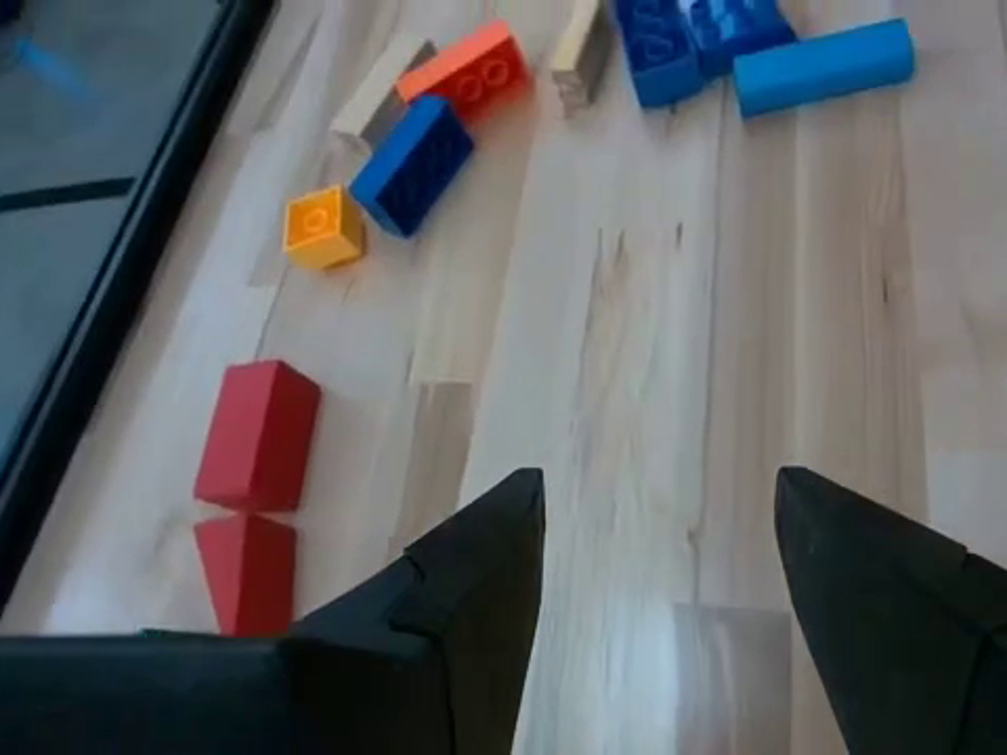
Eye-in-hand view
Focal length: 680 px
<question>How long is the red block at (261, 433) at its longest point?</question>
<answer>6.4cm.</answer>
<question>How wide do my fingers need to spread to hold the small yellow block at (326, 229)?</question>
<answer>4.0cm.</answer>
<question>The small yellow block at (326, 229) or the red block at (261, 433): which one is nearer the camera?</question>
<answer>The red block.</answer>
